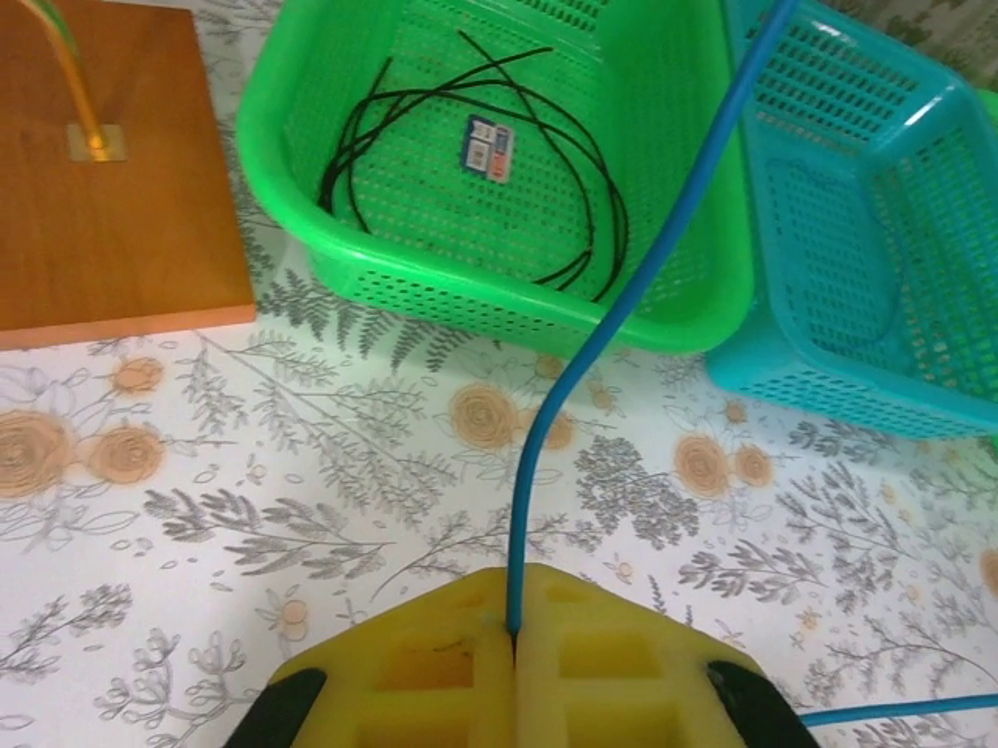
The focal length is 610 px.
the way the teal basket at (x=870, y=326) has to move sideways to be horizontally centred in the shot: left.
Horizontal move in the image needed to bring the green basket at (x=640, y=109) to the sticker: left.
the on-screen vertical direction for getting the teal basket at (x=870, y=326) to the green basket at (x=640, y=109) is up
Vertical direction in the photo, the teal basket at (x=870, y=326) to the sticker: up.
